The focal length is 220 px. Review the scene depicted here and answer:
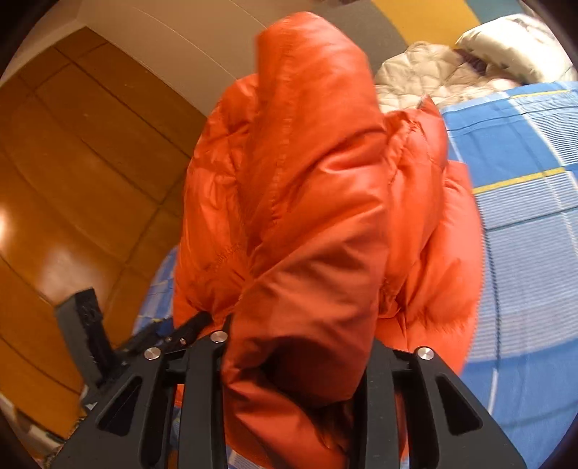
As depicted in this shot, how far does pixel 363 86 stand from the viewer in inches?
2.58

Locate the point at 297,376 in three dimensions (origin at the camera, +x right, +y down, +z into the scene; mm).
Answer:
(3, 46, 67)

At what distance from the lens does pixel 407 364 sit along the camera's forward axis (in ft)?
0.224

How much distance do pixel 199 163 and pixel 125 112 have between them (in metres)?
1.448

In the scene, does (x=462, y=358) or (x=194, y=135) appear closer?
(x=462, y=358)

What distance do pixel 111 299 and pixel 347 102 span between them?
1.191 m

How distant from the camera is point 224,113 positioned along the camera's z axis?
13.5 cm

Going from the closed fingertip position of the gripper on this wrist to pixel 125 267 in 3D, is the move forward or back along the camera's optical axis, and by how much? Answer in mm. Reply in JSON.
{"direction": "forward", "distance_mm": 758}

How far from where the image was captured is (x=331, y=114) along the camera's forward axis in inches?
2.56

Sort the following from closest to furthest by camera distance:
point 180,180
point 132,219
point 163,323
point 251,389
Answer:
point 251,389
point 163,323
point 132,219
point 180,180

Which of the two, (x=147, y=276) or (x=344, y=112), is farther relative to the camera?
(x=147, y=276)

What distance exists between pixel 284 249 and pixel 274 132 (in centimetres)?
4.3

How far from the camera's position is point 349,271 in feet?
0.198

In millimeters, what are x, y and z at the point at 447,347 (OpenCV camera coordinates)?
(103, 68, 104)

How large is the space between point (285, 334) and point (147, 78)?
185.6 cm

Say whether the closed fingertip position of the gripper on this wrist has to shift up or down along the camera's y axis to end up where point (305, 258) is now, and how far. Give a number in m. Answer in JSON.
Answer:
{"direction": "up", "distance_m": 0.032}

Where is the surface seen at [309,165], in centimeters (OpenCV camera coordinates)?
(0.7, -2.4, 6.7)

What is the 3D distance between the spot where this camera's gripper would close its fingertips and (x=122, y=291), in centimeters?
111.3

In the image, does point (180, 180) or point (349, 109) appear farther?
point (180, 180)

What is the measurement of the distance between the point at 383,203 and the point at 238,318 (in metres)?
0.061

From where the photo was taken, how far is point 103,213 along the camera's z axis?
832 millimetres

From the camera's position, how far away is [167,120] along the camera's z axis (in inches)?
45.34

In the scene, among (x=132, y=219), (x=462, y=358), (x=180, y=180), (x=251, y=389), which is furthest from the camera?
(x=180, y=180)

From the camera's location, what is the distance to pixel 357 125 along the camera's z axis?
0.211 ft

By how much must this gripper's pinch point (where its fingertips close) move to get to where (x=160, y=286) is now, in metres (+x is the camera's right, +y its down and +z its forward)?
(-0.500, 0.136, 0.621)

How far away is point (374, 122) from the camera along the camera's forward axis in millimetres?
65

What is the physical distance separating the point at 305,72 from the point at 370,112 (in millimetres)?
29
